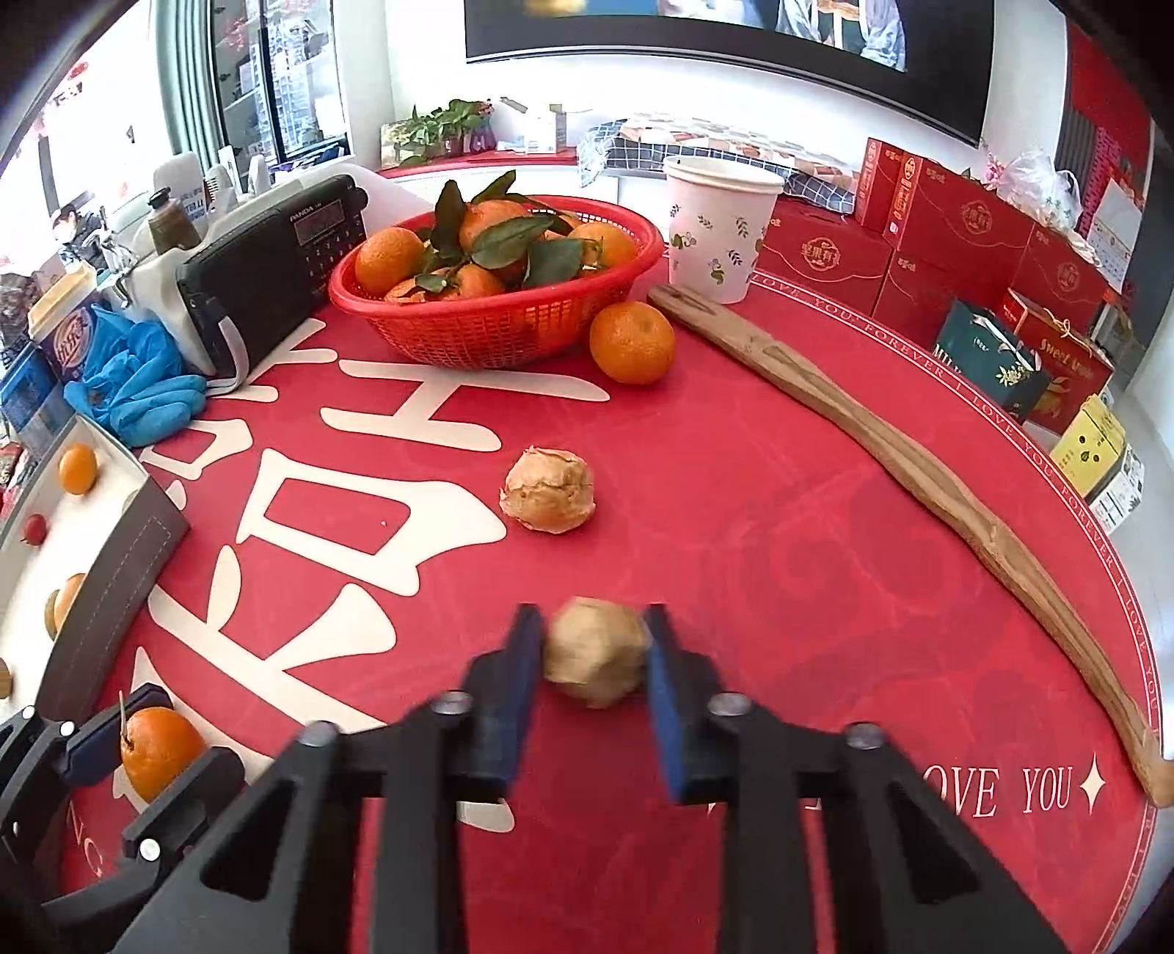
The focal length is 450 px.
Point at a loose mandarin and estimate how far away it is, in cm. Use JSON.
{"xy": [632, 342], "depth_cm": 17.6}
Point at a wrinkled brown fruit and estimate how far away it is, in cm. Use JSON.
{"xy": [599, 654], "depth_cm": 10.3}
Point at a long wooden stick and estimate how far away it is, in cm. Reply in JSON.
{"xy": [918, 470], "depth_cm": 15.9}
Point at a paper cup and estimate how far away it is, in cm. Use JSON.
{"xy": [720, 235], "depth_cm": 21.2}
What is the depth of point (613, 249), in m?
0.175
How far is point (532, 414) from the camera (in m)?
0.186
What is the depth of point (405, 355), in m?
0.197
